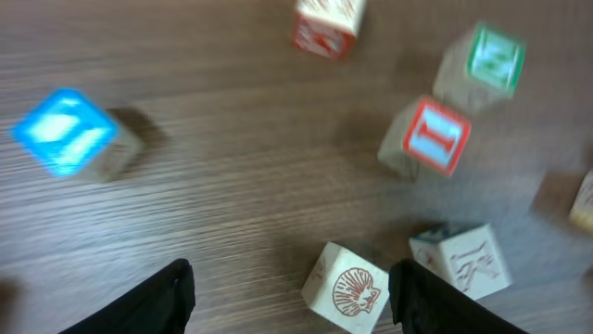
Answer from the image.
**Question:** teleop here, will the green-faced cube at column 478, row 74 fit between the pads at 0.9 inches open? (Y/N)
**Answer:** N

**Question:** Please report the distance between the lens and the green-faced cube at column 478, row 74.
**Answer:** 6.1 inches

